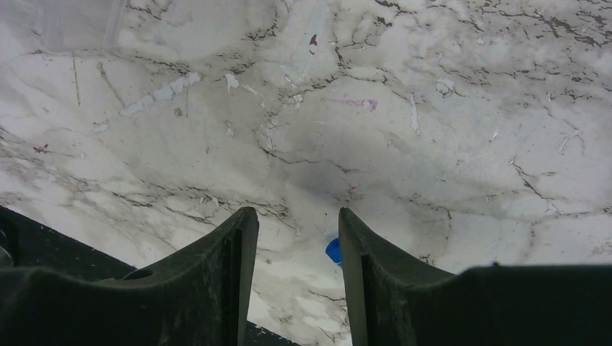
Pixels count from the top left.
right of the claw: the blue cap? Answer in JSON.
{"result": true}

